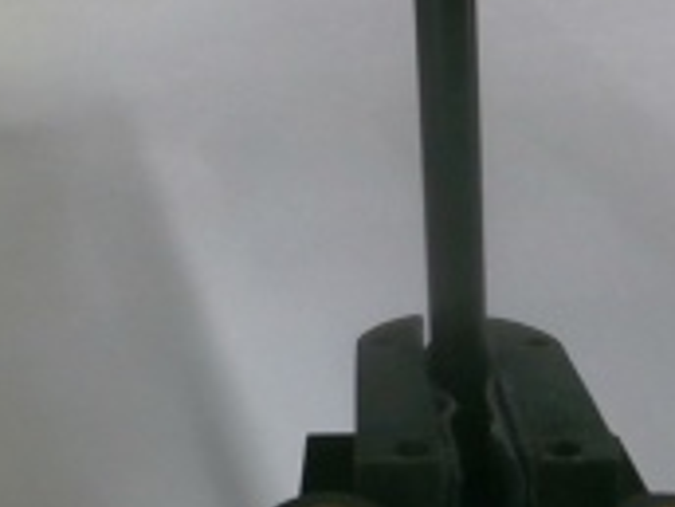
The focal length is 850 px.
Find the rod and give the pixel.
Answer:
[445,104]

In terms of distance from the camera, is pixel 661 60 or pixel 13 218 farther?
pixel 661 60

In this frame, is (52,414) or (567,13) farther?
(567,13)

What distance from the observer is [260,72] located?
333mm

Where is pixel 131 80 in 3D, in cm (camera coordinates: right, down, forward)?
(-7.9, -6.6, 34.0)

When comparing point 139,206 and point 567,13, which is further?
point 567,13

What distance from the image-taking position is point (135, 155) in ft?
0.973

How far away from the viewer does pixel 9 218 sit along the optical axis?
0.274 m

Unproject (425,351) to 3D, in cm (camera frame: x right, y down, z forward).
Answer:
(1.1, 1.2, 10.4)

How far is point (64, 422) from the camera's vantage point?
20.4 cm

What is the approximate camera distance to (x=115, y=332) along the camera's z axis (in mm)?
228

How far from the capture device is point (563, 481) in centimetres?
7.4

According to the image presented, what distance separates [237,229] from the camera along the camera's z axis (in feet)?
0.845

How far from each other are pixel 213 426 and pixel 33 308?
0.239 ft

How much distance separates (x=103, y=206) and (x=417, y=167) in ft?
0.328

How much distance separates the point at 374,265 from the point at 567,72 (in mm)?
121

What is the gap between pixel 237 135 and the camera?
29.9 centimetres
